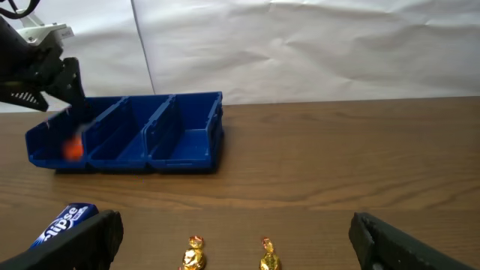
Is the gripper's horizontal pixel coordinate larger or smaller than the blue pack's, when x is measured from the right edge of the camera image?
Smaller
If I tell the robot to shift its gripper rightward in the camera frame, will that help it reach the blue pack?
No
